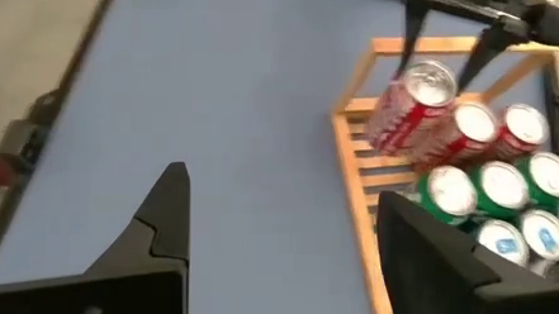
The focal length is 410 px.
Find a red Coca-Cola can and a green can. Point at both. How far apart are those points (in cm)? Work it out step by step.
Red Coca-Cola can: pixel (521, 138), depth ≈ 49.4 cm
Green can: pixel (546, 171), depth ≈ 47.7 cm
Gap in the image plane ≈ 4.4 cm
Depth gap = 49.4 - 47.7 = 1.7 cm
Total distance = sqrt(gap in the image plane^2 + depth gap^2) = sqrt(4.4^2 + 1.7^2) = 4.7 cm
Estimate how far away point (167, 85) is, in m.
0.579
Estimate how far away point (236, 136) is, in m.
0.565
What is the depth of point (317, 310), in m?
0.488
